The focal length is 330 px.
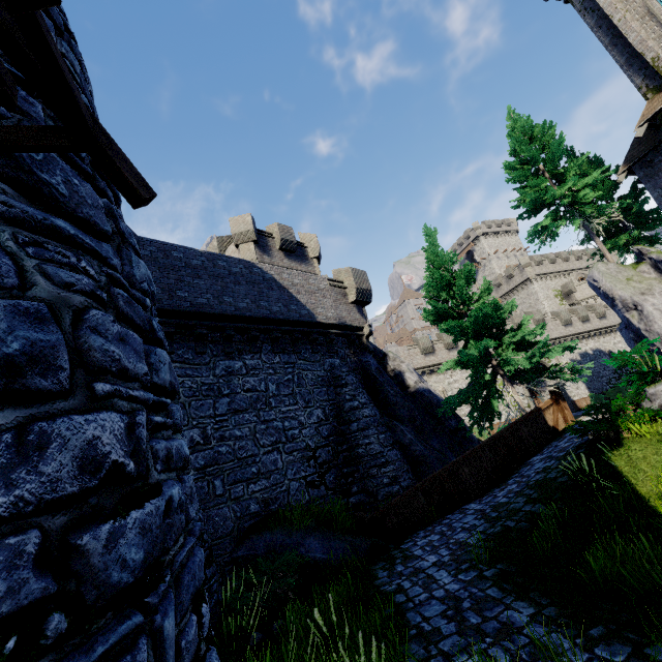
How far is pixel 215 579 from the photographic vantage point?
7.50 metres

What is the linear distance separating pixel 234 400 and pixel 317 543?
488 centimetres

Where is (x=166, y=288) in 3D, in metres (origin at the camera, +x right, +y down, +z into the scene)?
(-5.19, -1.35, 10.41)

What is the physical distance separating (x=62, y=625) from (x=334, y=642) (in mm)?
5490

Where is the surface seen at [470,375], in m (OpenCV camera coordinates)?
(5.91, 1.91, 14.07)

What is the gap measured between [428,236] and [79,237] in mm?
15492

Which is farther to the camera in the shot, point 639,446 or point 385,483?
point 385,483

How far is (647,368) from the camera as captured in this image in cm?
806

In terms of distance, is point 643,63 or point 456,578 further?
point 643,63

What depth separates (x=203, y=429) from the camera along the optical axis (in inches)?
390

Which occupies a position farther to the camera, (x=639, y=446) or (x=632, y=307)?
(x=632, y=307)

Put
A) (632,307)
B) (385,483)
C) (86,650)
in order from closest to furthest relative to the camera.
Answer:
1. (86,650)
2. (385,483)
3. (632,307)

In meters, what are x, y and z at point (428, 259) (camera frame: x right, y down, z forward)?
(4.65, -3.42, 15.73)

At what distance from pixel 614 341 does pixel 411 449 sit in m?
44.1

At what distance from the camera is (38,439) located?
1598mm

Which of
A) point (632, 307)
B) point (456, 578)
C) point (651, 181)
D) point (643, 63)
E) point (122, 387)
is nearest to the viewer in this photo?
point (122, 387)

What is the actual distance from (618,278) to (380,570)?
1769 cm

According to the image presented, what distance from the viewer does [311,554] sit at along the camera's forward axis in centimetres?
884

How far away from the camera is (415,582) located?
6562 mm

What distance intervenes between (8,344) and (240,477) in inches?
379

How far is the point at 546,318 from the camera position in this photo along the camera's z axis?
40750 mm

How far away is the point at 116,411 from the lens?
207cm

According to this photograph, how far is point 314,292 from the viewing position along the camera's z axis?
49.9 ft
